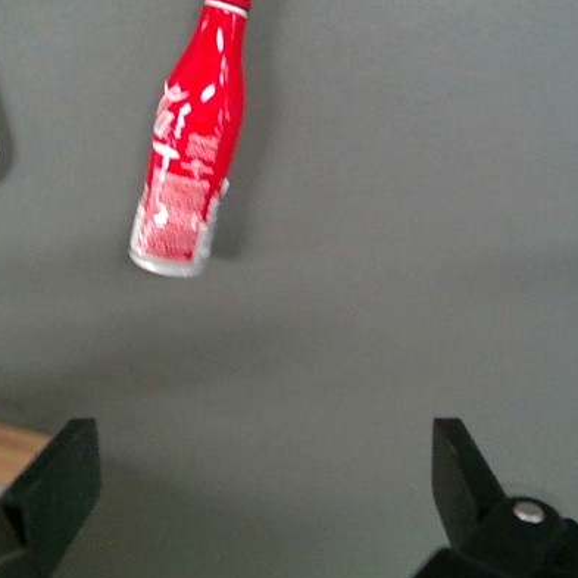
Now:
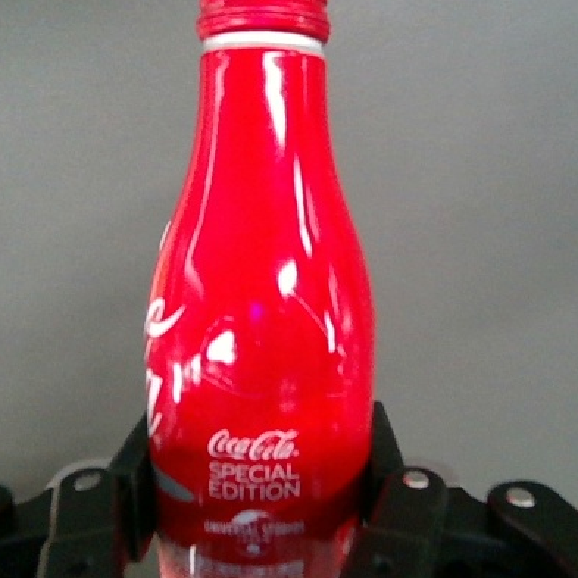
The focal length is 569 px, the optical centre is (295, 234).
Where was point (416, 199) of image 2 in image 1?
[464, 203]
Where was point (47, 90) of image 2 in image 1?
[115, 12]
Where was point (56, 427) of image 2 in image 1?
[57, 349]
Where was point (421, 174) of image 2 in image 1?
[474, 178]
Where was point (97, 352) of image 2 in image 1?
[111, 285]
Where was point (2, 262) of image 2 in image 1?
[36, 176]
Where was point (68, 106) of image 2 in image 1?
[132, 33]
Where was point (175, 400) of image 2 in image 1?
moved
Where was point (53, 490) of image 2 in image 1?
on the gripper
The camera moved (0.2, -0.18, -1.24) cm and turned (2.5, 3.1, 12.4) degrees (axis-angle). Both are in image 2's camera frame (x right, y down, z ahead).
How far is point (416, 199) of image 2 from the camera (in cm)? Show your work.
Same point in image 1: (464, 203)
Lens distortion: small
Without the rotation = (464, 203) rotated by (-2.5, -3.1, -12.4) degrees = (423, 196)
Parallax in x = 423 - 416 = 7 px, too small to triangulate
Depth by eye ≈ 41.8 cm
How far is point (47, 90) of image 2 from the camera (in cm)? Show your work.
Same point in image 1: (115, 12)
Lens distortion: small
Without the rotation = (115, 12) rotated by (-2.5, -3.1, -12.4) degrees = (42, 83)
Parallax in y = 83 - 90 = -7 px, too small to triangulate
Depth by eye ≈ 37.6 cm
